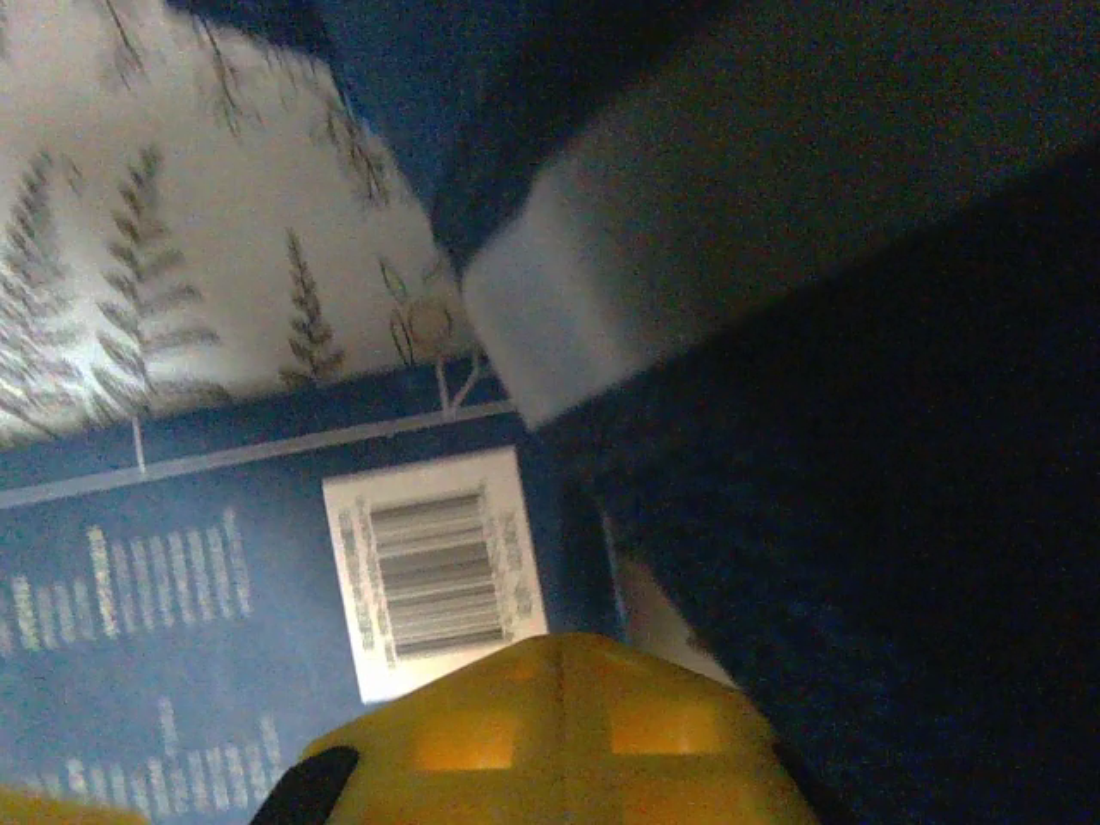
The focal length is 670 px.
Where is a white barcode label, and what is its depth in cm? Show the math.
Location: (437, 574)
Opposite edges: (341, 592), (534, 557)
Apparent span = √((534 - 341)² + (592 - 557)²) = 196 px
Physical span ≈ 3.0 cm
Distance = focal length × physical span / apparent span = 670 × 3.0 / 196 = 10.3 cm
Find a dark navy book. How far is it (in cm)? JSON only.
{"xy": [227, 580], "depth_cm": 10.4}
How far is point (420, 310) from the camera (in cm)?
10.8
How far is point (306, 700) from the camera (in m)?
0.103
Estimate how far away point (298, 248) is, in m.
0.110
